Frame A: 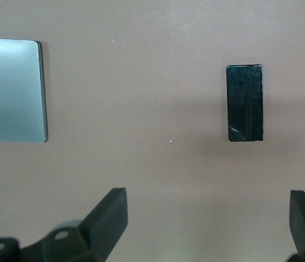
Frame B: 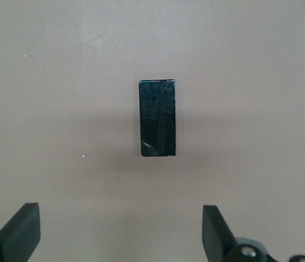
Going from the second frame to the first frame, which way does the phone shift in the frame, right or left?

right

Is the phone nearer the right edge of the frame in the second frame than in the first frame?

no

